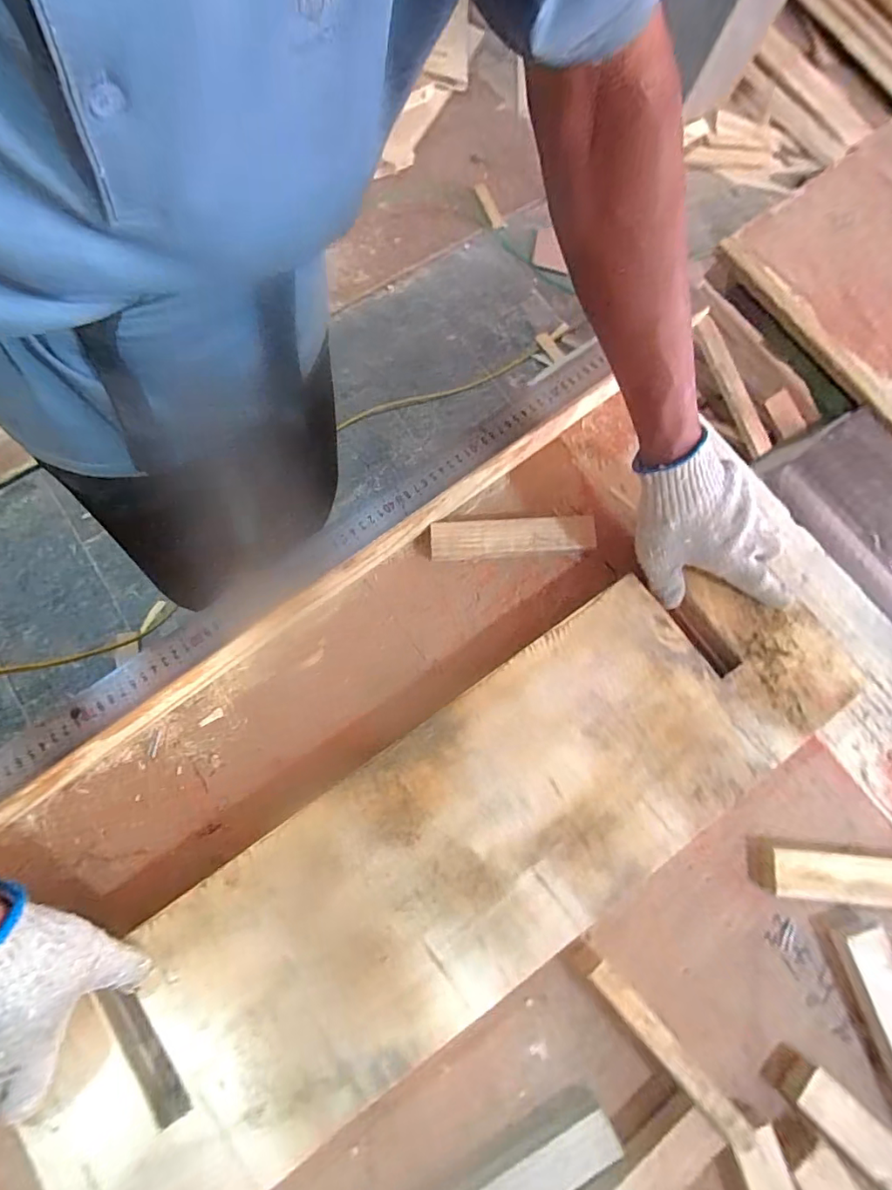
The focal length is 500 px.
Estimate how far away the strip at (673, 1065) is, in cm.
38.7
